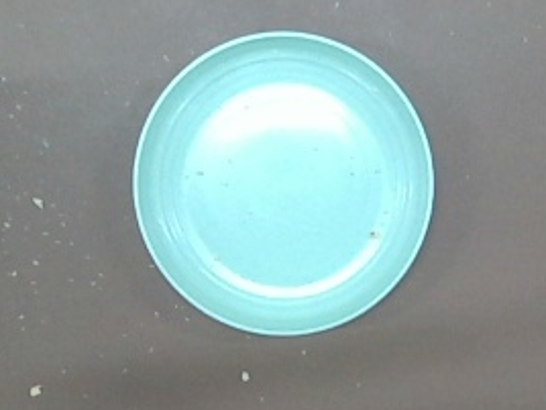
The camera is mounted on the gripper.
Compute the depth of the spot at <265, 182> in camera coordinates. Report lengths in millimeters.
541 mm

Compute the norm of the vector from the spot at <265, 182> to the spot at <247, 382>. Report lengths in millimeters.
141 mm

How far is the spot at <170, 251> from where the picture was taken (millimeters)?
533 mm

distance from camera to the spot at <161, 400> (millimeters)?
555 mm

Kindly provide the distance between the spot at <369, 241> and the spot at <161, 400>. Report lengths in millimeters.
186 mm

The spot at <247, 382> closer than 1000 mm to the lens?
yep

